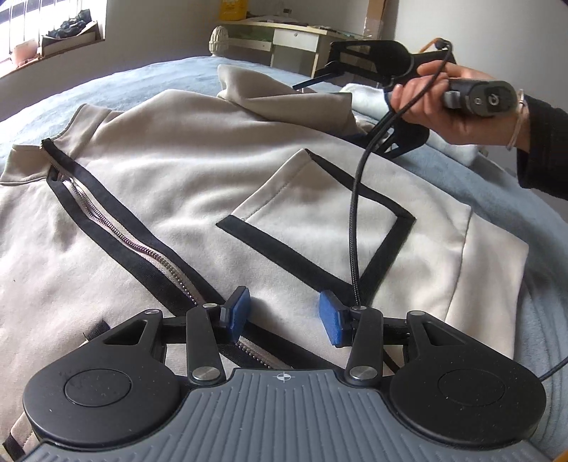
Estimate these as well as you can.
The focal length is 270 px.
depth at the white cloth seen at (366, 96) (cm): 46.3
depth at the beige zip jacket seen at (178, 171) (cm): 22.3
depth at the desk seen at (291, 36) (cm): 111.3
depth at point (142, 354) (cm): 6.2
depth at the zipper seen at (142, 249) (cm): 15.8
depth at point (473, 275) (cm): 17.8
